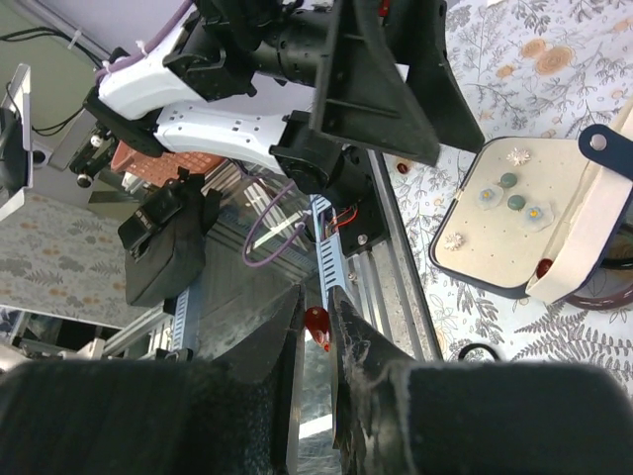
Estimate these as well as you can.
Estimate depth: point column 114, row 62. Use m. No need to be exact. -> Roughly 0.45 metres.
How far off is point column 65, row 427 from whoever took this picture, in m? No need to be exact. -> Roughly 0.03 metres.
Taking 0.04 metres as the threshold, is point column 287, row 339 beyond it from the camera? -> Yes.
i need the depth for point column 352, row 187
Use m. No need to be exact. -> Roughly 0.53 metres.
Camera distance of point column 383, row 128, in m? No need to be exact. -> Roughly 0.24 metres.
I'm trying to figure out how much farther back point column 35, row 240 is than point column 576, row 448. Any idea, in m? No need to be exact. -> Roughly 1.94 metres.
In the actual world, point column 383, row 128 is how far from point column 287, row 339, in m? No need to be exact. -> Roughly 0.19 metres.
